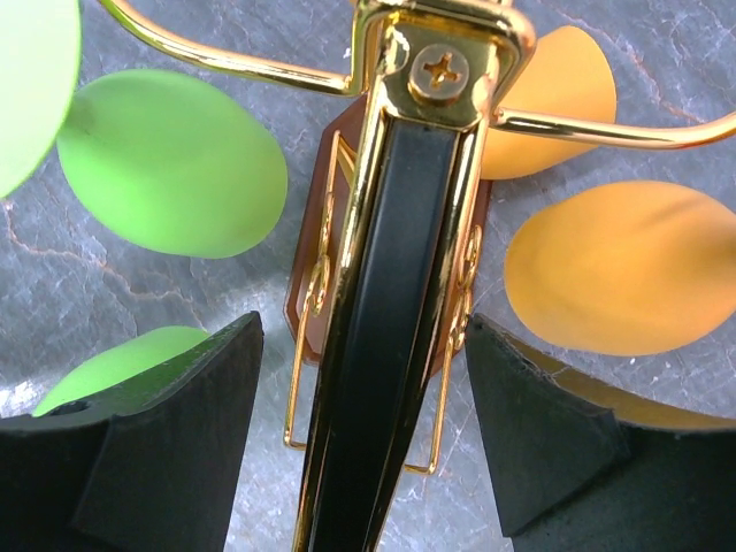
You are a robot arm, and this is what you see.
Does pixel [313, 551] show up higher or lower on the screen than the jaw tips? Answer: Pixel [313, 551] is lower in the image.
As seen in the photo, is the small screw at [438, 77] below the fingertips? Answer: No.
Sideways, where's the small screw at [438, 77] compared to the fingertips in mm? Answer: 18 millimeters to the right, more or less.
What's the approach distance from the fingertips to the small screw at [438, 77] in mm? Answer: Around 18 millimeters forward.
